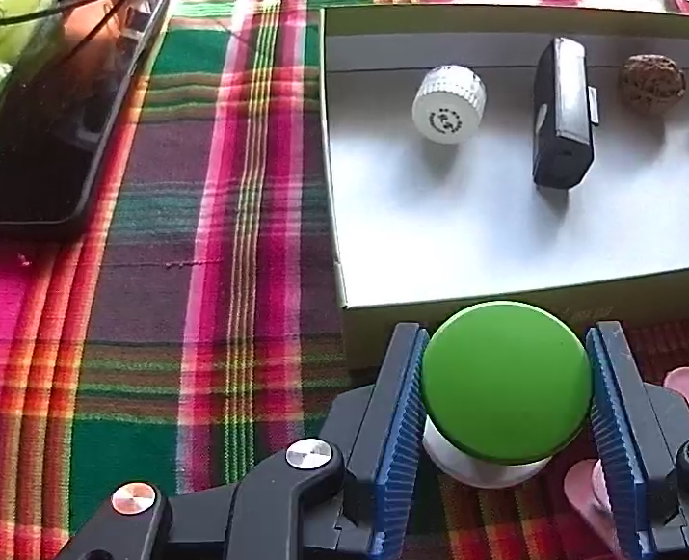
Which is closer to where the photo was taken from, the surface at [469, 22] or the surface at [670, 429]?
the surface at [670, 429]

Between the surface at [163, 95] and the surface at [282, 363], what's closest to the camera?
the surface at [282, 363]

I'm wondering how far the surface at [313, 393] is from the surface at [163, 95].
approx. 156 mm

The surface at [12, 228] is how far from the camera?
approx. 205 mm

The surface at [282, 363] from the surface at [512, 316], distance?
approx. 90 mm

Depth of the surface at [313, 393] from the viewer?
approx. 178 mm

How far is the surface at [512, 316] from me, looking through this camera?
approx. 113 mm

